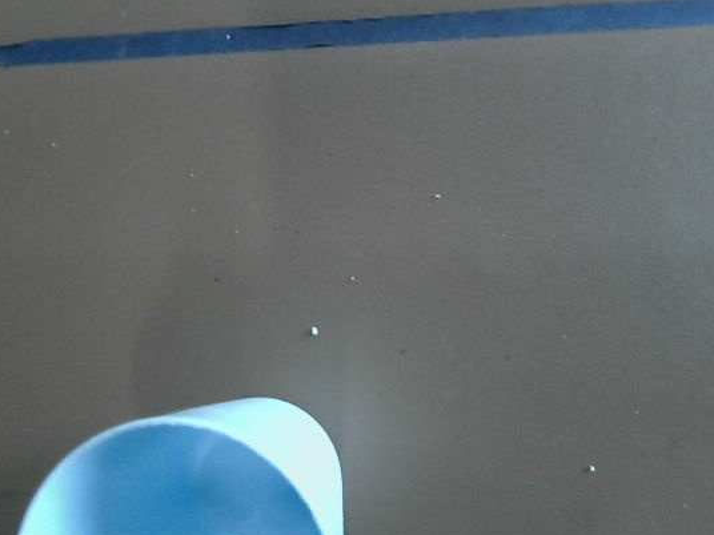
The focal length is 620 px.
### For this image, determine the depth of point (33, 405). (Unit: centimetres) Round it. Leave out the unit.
23

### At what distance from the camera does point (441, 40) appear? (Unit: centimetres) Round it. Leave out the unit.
22

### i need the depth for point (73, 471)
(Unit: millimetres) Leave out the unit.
159

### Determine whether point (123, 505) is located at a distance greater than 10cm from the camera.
yes

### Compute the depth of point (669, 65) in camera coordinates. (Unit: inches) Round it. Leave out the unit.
8

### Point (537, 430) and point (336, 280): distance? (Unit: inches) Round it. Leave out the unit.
3

